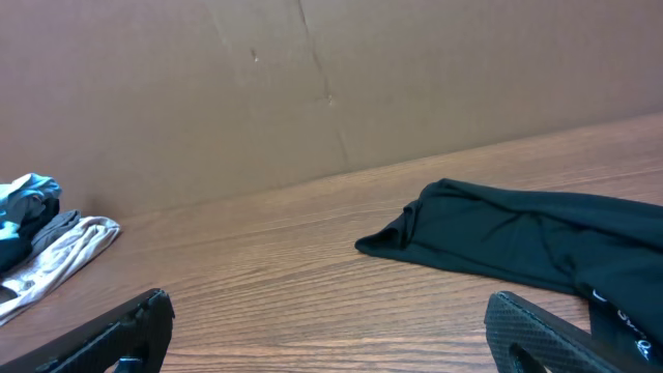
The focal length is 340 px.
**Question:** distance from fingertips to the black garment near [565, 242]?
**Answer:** About 308 millimetres from the black garment near [565, 242].

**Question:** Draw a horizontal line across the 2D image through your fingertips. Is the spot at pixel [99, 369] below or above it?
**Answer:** The spot at pixel [99, 369] appears below the fingertips in the 2D image.

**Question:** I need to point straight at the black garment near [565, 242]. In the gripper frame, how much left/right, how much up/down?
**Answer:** The gripper should go 218 millimetres to the right and 106 millimetres down.

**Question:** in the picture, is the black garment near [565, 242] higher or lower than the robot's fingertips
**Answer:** In the picture, the black garment near [565, 242] appears higher than the robot's fingertips.

